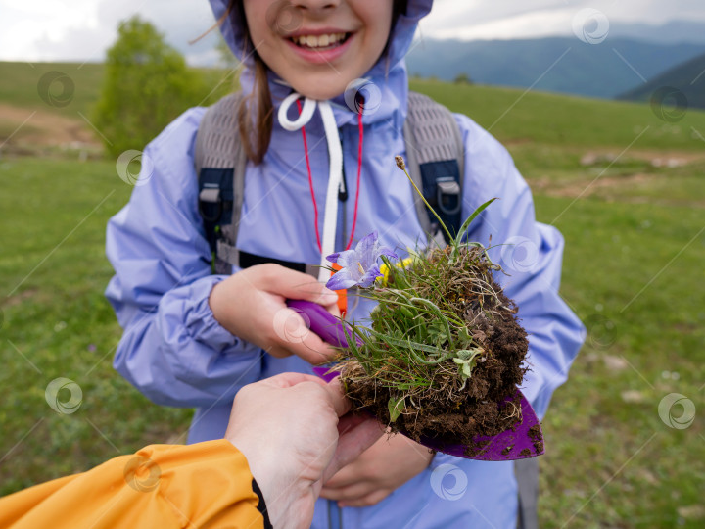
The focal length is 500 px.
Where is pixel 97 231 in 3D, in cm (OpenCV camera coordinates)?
(-571, -73, 1111)

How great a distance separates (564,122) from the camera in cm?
3132

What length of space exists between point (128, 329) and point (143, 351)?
6.2 inches

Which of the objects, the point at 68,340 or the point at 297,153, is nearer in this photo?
the point at 297,153

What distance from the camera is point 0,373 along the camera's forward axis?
5.59 metres

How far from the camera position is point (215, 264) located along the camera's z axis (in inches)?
92.4

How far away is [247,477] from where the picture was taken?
123 centimetres

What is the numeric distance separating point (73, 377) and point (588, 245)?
986 centimetres

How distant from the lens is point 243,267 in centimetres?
225

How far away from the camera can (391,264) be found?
1495 millimetres

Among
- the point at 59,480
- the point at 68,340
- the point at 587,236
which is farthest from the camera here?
the point at 587,236

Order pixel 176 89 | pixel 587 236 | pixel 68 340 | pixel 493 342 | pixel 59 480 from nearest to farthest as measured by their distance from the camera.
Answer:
pixel 59 480, pixel 493 342, pixel 68 340, pixel 587 236, pixel 176 89

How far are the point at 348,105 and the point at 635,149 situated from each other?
2903 centimetres

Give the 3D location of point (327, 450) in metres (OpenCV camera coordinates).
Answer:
(-0.07, 0.56, 1.49)

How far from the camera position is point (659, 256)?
1017cm

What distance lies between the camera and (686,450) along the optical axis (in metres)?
4.89

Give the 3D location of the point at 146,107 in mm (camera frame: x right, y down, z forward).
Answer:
(-10106, -7703, 24354)

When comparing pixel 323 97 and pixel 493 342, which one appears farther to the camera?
pixel 323 97

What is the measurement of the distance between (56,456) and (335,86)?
14.2 feet

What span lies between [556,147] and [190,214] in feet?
88.0

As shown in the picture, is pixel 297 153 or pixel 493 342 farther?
pixel 297 153

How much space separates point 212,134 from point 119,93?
1019 inches

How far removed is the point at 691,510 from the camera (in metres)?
4.22
